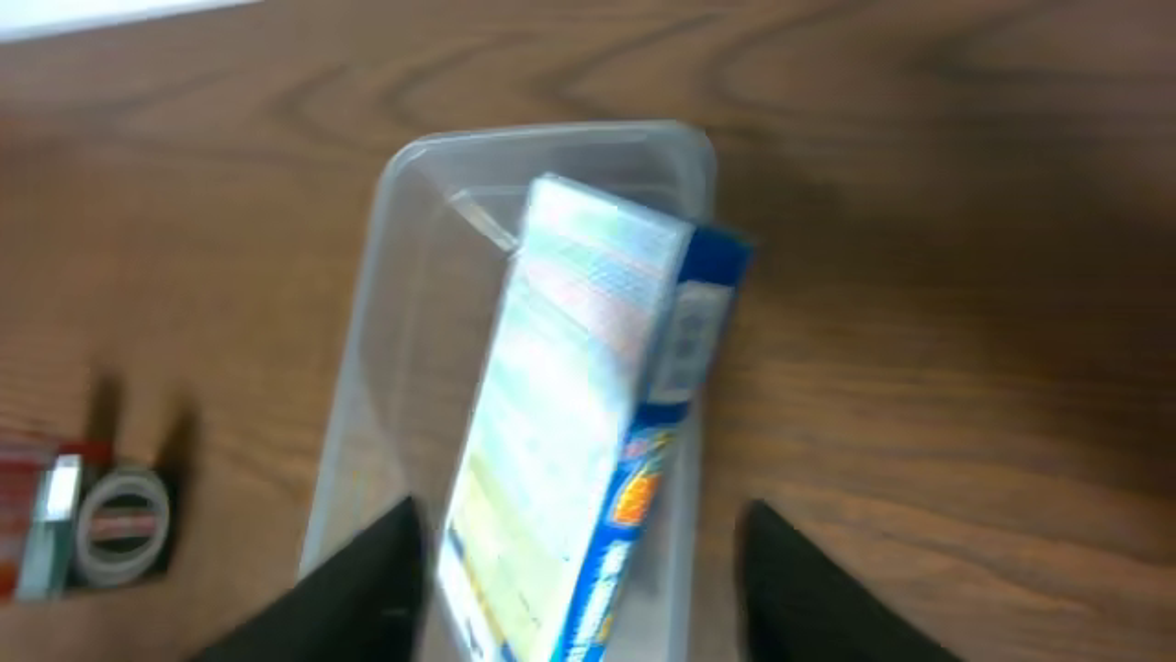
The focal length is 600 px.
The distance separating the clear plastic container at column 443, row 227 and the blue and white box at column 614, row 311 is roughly 3.6 inches.
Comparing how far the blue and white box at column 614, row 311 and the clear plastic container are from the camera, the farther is the clear plastic container.
